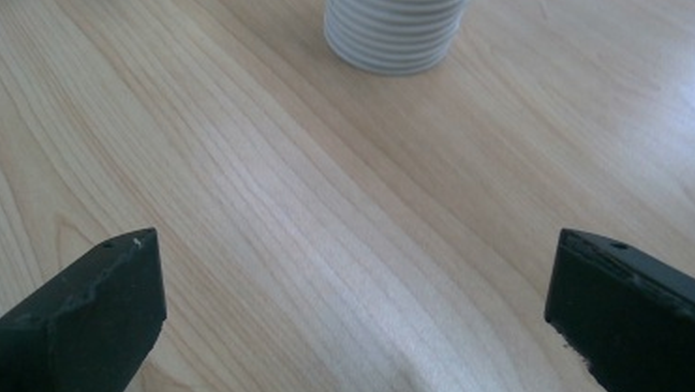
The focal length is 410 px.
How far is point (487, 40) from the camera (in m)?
0.233
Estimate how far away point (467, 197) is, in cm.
18.1
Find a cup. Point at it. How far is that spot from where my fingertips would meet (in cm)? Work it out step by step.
Where the fingertips would meet: at (349, 242), depth: about 11.2 cm
Cup: at (388, 30), depth: about 19.1 cm
Forward = object depth - fingertip depth = 19.1 - 11.2 = 7.9 cm
Right of the fingertips: about 2.5 cm
Down from the fingertips: about -9.5 cm
Straight-line distance = sqrt(forward^2 + right^2 + down^2) = sqrt(7.9^2 + 2.5^2 + (-9.5)^2) = 12.6 cm
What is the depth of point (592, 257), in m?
0.078
